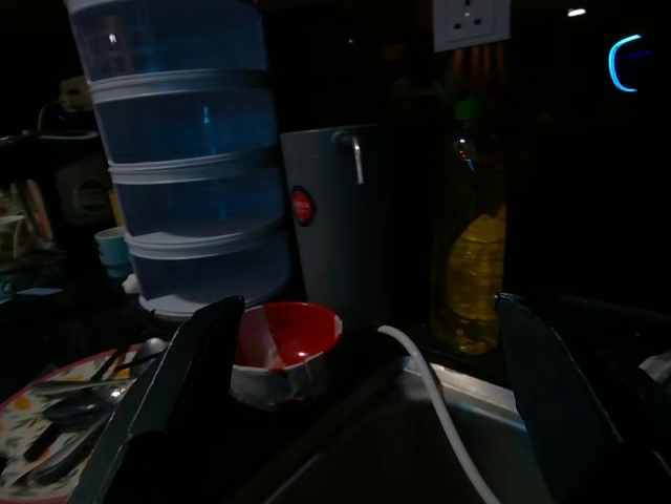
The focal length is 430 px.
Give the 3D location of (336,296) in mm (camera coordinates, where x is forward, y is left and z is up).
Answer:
(502, -2, -63)

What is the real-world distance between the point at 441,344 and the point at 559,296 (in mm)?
139

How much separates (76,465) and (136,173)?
1.095 ft

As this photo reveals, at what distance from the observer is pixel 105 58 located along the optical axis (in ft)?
1.695

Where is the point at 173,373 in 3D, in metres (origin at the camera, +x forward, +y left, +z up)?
(0.073, 0.028, -0.022)

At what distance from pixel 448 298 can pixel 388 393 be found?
12.7cm

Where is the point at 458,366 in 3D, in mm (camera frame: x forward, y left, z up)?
(458, -135, -134)

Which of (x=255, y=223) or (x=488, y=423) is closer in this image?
(x=488, y=423)

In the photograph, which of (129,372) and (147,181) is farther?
(147,181)

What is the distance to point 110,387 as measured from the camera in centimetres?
41.4

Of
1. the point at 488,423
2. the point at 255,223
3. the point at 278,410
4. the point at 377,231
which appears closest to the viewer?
the point at 278,410

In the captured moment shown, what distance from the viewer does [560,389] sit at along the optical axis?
0.078 m

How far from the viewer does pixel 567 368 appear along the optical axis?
0.076m

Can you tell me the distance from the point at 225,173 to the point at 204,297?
0.632 ft

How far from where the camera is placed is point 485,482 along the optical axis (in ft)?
1.353

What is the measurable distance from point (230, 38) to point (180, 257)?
29.6 centimetres

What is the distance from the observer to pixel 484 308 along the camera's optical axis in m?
0.455

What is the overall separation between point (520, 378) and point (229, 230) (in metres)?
0.519

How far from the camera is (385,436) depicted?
43.0 centimetres

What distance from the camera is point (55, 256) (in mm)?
830

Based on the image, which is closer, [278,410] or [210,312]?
[210,312]

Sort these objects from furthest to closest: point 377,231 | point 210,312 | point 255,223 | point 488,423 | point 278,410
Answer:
point 255,223
point 377,231
point 488,423
point 278,410
point 210,312

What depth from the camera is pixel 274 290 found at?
0.621 meters
